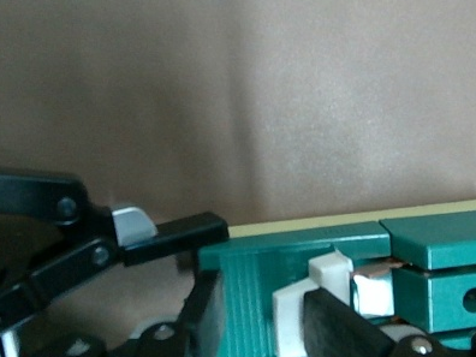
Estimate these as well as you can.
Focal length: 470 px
* **gripper tip distance to the green block seen at 257,266:** 1.5 cm.
